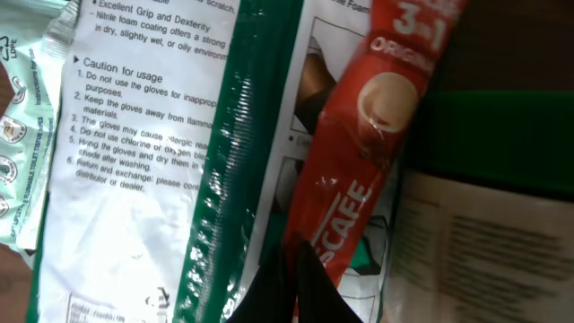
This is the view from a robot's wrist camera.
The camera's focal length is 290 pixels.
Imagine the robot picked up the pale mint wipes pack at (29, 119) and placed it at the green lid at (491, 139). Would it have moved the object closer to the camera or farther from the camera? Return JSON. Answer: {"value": "closer"}
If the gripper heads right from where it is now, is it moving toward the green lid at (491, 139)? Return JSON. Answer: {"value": true}
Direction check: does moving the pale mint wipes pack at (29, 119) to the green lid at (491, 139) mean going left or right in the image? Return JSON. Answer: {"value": "right"}
